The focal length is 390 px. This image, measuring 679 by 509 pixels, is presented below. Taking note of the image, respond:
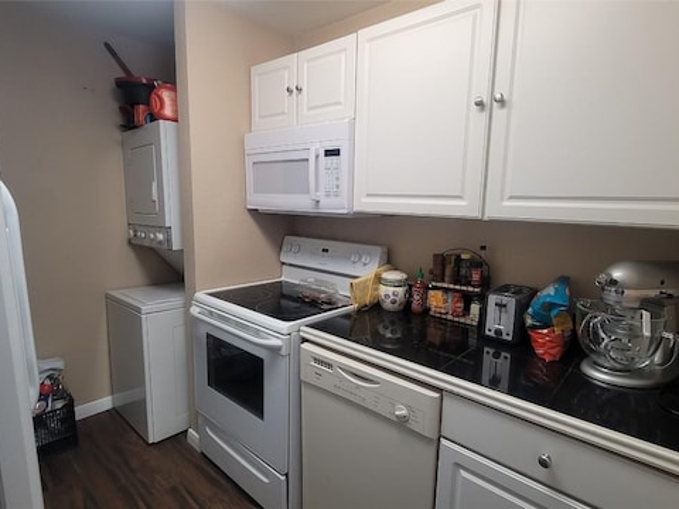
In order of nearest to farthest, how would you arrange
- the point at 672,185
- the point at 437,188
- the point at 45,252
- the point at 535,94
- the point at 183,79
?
the point at 672,185
the point at 535,94
the point at 437,188
the point at 183,79
the point at 45,252

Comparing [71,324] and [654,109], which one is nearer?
[654,109]

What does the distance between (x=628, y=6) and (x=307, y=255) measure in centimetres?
173

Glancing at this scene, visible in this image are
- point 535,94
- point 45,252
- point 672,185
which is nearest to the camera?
point 672,185

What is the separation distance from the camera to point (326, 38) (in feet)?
6.89

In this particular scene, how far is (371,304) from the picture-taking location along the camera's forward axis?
6.08ft

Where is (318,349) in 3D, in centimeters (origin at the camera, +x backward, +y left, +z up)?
(-146, 7, -36)

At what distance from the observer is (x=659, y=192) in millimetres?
965

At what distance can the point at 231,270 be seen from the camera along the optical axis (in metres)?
2.17

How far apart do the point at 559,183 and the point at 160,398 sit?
223 centimetres

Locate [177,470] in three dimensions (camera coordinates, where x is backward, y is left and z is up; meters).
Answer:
(-2.05, 0.82, -1.11)

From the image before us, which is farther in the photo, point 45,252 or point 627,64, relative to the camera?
point 45,252

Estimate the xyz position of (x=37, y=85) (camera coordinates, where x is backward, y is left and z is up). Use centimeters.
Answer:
(-224, 164, 92)

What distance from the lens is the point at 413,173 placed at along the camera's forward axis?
148 centimetres

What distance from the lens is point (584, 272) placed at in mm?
1395

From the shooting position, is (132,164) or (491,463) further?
(132,164)

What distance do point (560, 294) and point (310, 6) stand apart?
5.66 ft

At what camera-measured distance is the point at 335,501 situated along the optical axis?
1.46 metres

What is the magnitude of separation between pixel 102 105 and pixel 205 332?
159 cm

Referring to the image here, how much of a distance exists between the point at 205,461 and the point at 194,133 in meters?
1.69

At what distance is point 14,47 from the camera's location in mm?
2164

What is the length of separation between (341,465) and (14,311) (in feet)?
3.59

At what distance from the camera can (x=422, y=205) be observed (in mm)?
1469
